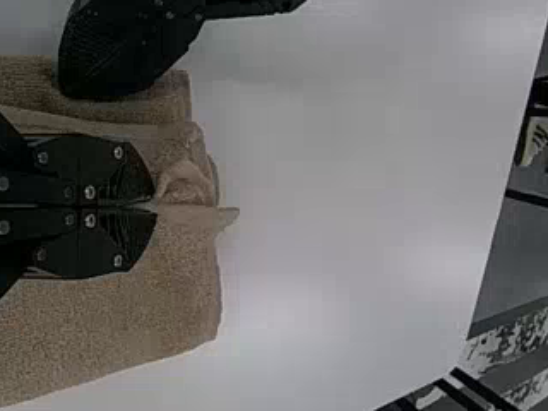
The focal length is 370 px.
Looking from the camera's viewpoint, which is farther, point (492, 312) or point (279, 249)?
point (492, 312)

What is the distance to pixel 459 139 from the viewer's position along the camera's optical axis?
45.7 cm

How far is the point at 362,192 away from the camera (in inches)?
15.62

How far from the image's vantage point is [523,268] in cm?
254.0

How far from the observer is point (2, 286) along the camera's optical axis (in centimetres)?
13.3

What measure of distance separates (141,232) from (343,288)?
0.928 ft

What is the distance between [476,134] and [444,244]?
0.15 meters

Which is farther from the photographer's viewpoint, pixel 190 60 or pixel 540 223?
pixel 540 223

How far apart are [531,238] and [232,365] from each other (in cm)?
278.0

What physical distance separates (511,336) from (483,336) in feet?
1.41

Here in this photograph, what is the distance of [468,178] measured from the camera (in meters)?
0.49

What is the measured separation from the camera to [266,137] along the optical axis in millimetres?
320

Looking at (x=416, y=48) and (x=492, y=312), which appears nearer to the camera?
(x=416, y=48)

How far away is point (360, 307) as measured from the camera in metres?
0.45

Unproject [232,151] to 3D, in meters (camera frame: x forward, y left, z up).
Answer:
(0.308, 0.035, 0.045)

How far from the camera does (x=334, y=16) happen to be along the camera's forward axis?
321mm

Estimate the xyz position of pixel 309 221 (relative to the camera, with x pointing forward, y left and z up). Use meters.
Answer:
(0.371, -0.035, -0.016)
